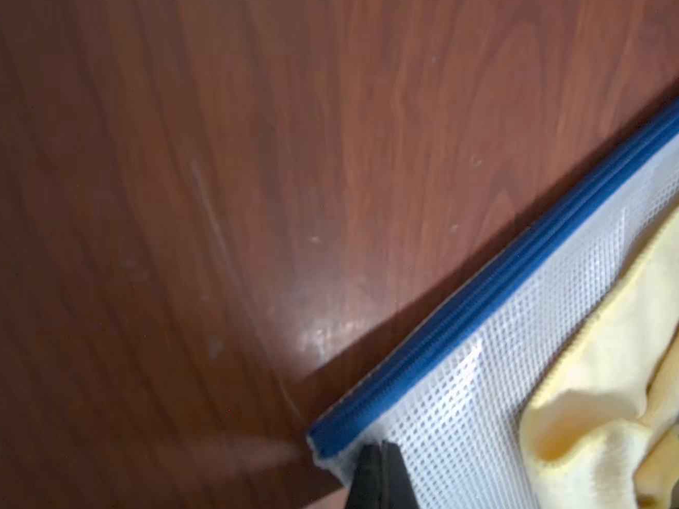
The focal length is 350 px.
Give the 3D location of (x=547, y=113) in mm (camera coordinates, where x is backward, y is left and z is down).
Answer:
(-88, -57, -36)

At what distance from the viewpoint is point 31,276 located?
5.6 centimetres

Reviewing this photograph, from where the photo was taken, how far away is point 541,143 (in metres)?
0.090

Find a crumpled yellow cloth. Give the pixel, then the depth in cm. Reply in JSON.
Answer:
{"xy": [645, 324], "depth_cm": 13.2}

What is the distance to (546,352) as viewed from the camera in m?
0.114

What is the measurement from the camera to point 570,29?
85mm

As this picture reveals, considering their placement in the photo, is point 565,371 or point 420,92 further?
point 565,371

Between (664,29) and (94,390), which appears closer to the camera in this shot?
(94,390)

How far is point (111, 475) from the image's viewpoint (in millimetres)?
69

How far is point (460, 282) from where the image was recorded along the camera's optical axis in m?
0.090

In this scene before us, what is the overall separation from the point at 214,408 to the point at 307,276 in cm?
3.0

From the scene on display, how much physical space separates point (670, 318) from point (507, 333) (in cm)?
10.7

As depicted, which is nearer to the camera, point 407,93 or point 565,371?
point 407,93

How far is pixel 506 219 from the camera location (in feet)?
0.302

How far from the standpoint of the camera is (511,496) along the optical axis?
0.129 m

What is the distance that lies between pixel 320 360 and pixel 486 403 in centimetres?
6.4

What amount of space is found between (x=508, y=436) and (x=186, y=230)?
0.123 meters

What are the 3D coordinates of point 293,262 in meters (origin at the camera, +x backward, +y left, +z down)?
(-0.070, 0.009, 0.002)
